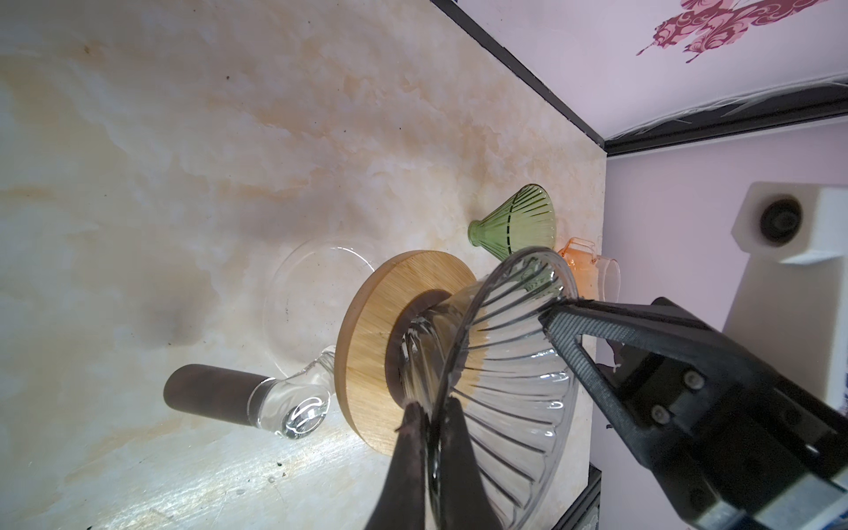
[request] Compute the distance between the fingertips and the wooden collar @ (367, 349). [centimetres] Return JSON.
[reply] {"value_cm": 5.2}
